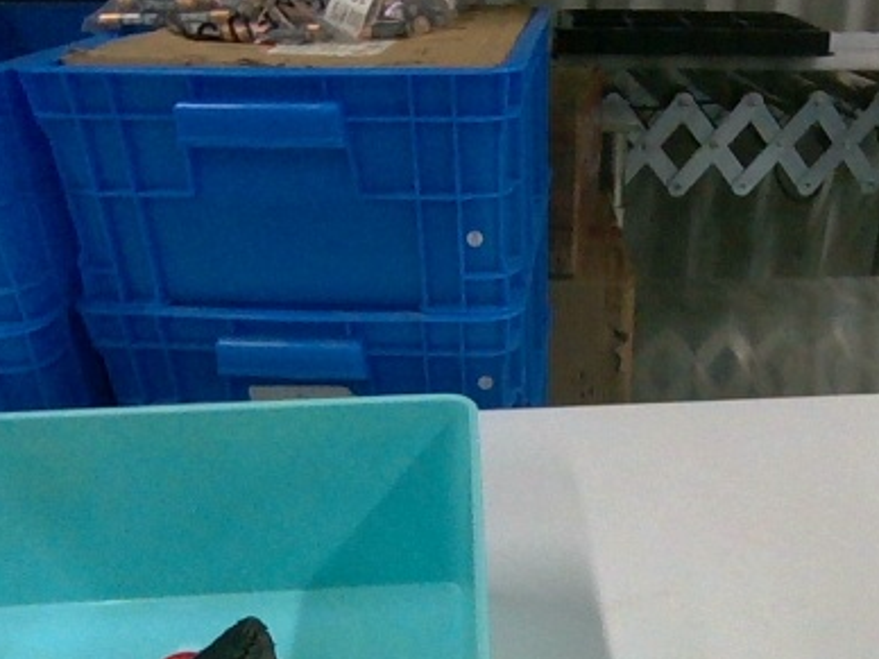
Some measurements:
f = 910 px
<question>How much left-right adjustment before the fingers are lined up with the shallow light turquoise plastic box, in cm?</question>
<answer>25.6 to the left</answer>
<question>How much more forward travel do the fingers need to be level with the shallow light turquoise plastic box, in cm?</question>
<answer>25.0</answer>
